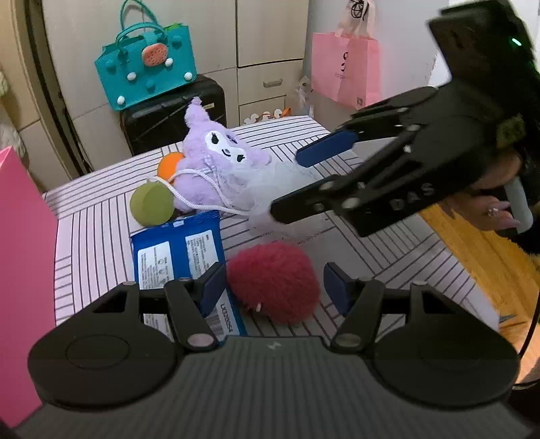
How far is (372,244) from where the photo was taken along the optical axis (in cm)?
21.3

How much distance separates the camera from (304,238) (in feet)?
0.701

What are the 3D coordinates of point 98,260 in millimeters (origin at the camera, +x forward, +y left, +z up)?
(185, 157, -46)

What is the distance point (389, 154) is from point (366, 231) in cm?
4.3

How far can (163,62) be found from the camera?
0.593m

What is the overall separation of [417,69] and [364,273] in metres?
0.679

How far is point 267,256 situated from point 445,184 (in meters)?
0.109

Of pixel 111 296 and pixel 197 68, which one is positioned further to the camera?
pixel 197 68

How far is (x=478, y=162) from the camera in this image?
0.083 meters

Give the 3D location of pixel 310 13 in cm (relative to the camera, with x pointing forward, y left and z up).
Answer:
(83.9, -16.5, 85.0)

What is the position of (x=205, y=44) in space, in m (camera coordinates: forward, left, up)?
(0.758, 0.246, 0.604)

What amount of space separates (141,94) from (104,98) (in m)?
0.210

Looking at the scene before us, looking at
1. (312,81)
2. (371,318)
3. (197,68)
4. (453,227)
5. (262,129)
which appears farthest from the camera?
(453,227)

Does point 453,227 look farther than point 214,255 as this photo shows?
Yes

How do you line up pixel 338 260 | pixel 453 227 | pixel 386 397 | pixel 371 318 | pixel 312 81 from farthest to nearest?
pixel 453 227
pixel 312 81
pixel 338 260
pixel 371 318
pixel 386 397

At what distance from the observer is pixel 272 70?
983 mm

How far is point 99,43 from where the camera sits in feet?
1.748

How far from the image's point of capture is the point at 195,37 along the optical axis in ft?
2.367

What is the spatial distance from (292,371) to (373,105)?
0.676 ft

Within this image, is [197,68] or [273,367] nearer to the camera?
[273,367]

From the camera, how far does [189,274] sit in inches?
6.64

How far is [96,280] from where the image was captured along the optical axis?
17.2cm

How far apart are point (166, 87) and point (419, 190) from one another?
77.1 cm
